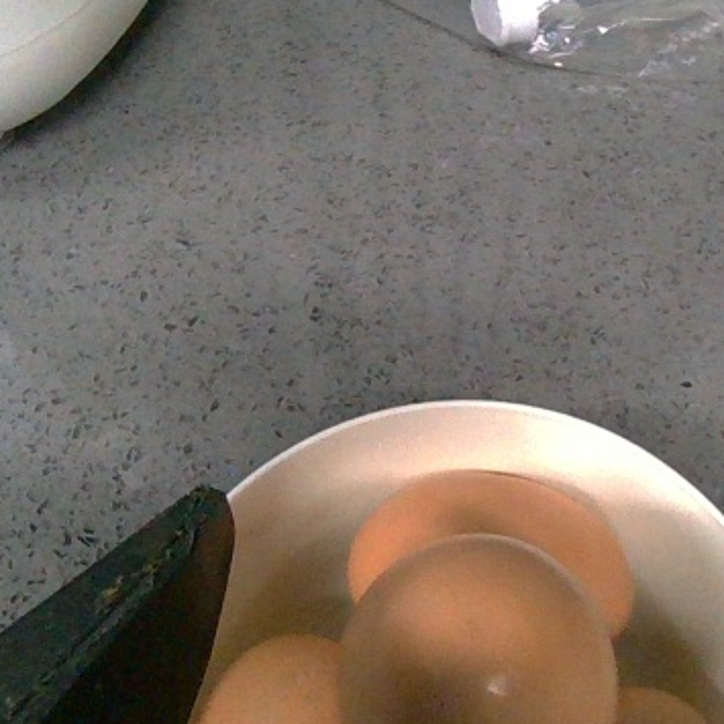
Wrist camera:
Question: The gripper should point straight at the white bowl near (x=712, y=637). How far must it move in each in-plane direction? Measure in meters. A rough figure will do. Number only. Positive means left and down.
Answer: -0.03, +0.06

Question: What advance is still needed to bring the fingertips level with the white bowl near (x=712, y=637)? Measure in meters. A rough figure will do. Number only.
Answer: 0.03

